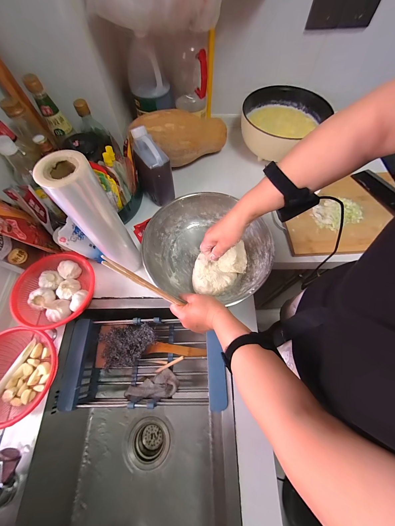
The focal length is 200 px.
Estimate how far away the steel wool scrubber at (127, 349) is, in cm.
49.7
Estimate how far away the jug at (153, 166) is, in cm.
54.4
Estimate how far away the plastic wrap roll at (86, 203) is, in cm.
39.4
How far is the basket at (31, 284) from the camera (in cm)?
47.2
